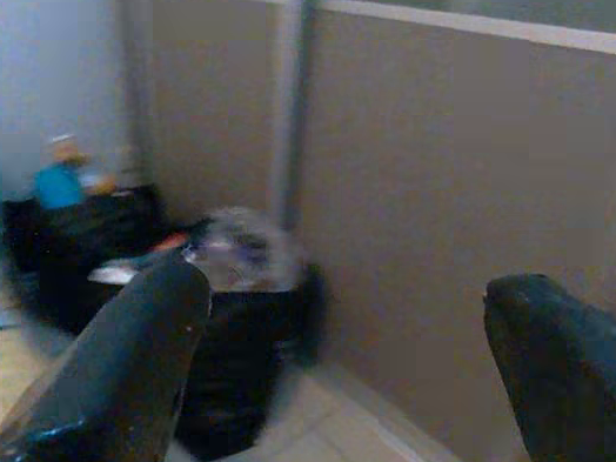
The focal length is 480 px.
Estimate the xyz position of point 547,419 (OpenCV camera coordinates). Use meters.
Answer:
(0.039, 0.031, 0.077)

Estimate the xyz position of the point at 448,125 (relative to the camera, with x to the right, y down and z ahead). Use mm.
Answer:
(215, -162, 740)

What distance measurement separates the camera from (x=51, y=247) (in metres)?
1.062

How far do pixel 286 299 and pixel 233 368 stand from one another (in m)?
0.162

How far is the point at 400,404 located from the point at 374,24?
0.723 metres

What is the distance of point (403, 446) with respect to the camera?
3.125ft

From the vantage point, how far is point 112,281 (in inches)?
35.16

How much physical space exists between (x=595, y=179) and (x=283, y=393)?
728 millimetres

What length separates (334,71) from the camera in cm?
86.9

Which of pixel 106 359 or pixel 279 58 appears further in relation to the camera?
pixel 279 58

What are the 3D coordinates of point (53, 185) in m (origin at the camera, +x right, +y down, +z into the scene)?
(-0.604, -0.108, 1.135)

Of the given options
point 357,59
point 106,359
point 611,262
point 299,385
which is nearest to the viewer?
point 106,359

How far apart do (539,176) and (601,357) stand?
2.170 ft

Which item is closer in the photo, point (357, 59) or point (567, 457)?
point (567, 457)

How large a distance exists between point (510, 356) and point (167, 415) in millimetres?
64

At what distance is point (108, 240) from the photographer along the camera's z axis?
3.493 feet

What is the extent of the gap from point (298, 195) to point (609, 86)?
1.936 feet

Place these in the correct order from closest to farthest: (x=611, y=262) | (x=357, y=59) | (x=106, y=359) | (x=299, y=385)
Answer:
(x=106, y=359) < (x=611, y=262) < (x=357, y=59) < (x=299, y=385)

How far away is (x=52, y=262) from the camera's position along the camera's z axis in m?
1.068

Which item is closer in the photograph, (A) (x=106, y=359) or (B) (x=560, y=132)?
(A) (x=106, y=359)

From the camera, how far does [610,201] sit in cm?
60.8

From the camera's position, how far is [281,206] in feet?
3.365

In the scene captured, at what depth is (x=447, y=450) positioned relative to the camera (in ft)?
3.006
